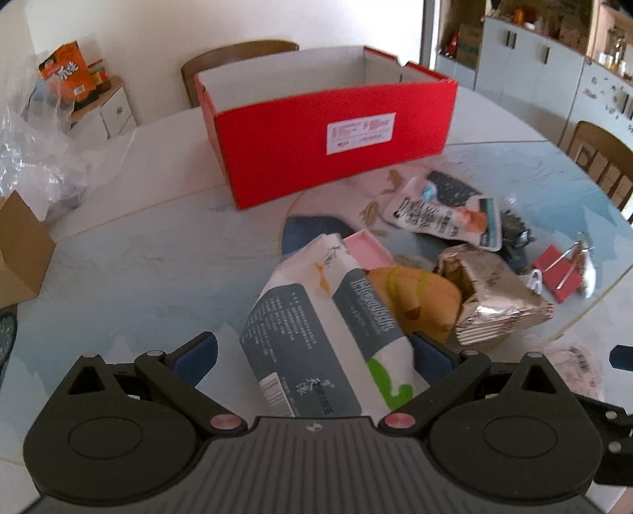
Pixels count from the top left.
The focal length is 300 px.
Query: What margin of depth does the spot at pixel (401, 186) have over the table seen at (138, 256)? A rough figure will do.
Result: 5 centimeters
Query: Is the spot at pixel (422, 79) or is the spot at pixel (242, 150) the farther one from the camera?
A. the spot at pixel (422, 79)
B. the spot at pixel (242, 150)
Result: A
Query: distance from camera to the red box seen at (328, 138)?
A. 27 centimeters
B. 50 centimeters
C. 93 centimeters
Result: A
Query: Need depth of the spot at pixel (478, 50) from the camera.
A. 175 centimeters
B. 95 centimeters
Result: A
